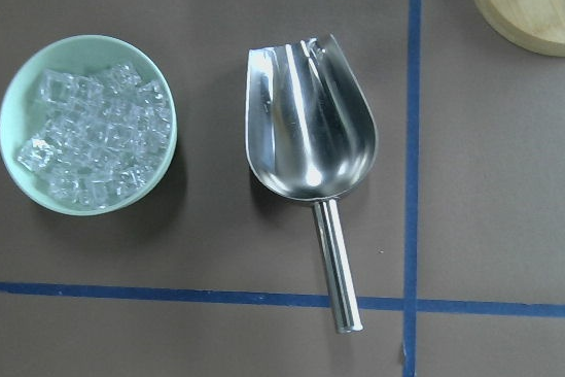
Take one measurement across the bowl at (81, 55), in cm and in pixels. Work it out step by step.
True size ≈ 13.6 cm
Edges: (69, 37), (104, 213)
Size in pixels = √((104 − 69)² + (213 − 37)²) = 179 px
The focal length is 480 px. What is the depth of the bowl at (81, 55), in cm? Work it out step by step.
Depth = focal length × true size ÷ size in pixels = 480 × 13.6 ÷ 179 = 36.5 cm
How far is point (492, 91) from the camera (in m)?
0.386
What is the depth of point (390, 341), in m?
0.377
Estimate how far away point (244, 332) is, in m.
0.387
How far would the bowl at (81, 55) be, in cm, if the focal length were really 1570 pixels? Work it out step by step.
Depth = focal length × true size ÷ size in pixels = 1570 × 13.6 ÷ 179 = 119.3 cm
